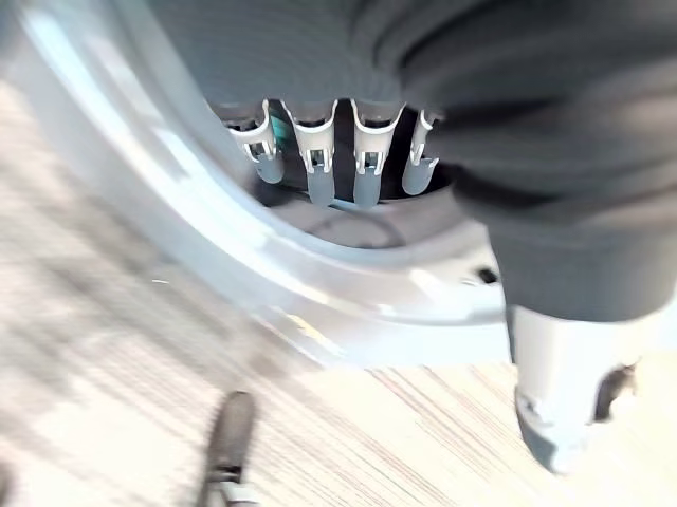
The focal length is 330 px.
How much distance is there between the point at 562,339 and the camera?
2.93 inches

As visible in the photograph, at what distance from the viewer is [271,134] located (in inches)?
4.75

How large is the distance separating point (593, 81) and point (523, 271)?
0.129 feet

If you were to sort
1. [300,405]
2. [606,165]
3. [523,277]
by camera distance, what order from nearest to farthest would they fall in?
[606,165], [523,277], [300,405]

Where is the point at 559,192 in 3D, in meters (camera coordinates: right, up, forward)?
(0.036, 0.014, 0.056)

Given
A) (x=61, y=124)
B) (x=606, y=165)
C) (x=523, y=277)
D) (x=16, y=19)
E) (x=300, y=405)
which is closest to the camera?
(x=606, y=165)

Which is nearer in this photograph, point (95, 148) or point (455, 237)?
point (455, 237)

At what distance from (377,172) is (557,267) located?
0.118 m

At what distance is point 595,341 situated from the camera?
71mm

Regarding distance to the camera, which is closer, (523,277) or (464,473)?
(523,277)

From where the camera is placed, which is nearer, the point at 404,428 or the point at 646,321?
the point at 646,321

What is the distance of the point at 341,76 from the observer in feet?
0.220

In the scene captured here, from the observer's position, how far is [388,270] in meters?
0.269

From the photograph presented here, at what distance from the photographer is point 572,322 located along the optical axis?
0.070 meters

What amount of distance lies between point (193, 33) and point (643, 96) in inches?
2.92

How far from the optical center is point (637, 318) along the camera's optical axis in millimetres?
64

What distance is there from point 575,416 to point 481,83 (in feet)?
0.278

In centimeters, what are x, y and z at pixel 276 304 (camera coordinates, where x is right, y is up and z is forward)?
(-8.2, -3.8, 39.1)

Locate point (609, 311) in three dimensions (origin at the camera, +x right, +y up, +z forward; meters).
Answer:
(0.052, -0.007, 0.065)

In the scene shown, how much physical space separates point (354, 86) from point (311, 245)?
0.227 m

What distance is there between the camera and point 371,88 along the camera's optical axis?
6.8cm

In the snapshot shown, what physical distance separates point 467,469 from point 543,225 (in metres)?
0.730

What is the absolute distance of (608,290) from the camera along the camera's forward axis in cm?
6.3
